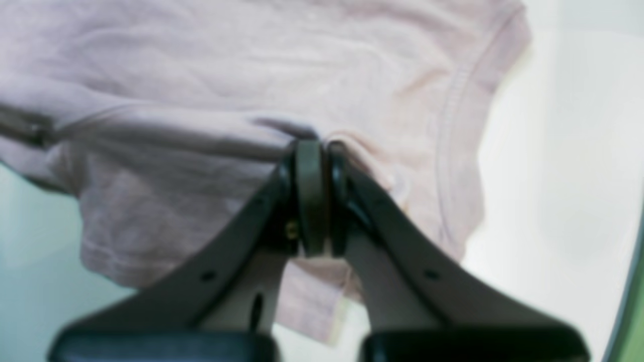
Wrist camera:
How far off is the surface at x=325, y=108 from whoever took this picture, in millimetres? Around 176 millimetres
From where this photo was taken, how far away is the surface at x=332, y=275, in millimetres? Around 170 millimetres
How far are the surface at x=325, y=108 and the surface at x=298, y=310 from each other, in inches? Around 5.0 inches
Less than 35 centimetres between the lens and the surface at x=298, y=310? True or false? True
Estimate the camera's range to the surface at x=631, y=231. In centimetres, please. Around 19.5 centimetres
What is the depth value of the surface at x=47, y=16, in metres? Around 0.191 metres
